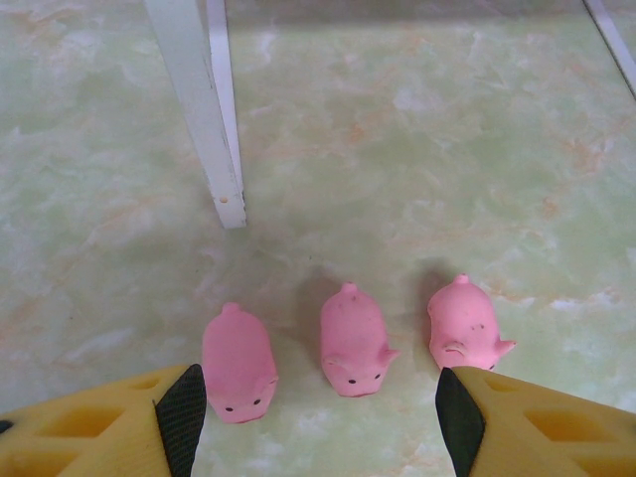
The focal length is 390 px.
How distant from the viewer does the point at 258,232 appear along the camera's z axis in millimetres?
207

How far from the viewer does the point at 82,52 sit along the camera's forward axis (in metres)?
0.24

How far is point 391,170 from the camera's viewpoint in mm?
228

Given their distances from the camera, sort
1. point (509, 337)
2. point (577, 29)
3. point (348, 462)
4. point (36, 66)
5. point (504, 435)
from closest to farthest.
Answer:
point (504, 435) < point (348, 462) < point (509, 337) < point (36, 66) < point (577, 29)

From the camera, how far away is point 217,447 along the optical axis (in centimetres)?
16.9

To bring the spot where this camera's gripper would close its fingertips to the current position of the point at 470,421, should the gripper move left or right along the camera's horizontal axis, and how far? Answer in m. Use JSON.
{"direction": "right", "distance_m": 0.029}

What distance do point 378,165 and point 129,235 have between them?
5.55 inches

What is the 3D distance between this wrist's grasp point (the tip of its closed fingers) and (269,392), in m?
0.08

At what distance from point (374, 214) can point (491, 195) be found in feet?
0.24

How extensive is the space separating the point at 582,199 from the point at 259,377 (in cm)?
21.4

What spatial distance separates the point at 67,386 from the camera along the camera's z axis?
0.17 metres

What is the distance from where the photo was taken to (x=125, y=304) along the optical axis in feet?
0.61

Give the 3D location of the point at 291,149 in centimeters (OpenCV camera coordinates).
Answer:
(-1.5, -5.1, 22.7)

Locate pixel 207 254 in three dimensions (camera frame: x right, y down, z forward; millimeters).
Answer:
(-57, 9, 200)

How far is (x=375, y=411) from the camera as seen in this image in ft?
0.59

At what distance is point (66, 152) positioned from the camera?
8.39 inches

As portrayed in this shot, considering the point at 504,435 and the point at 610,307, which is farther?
the point at 610,307

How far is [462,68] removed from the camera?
0.26 metres

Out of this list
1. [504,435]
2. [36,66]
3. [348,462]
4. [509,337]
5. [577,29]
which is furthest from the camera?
[577,29]

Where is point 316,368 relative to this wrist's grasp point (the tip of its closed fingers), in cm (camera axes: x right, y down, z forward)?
(-0.2, 3.2, 9.0)

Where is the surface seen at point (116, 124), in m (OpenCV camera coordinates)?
(-0.115, -0.065, 0.222)

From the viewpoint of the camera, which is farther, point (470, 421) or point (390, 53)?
point (390, 53)

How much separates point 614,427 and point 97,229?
0.703 feet

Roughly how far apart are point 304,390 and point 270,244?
7.4 centimetres

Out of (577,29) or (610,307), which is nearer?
(610,307)

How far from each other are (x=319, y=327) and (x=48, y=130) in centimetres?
18.6

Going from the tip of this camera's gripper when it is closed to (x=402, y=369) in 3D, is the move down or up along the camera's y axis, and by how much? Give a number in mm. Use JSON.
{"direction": "down", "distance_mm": 34}
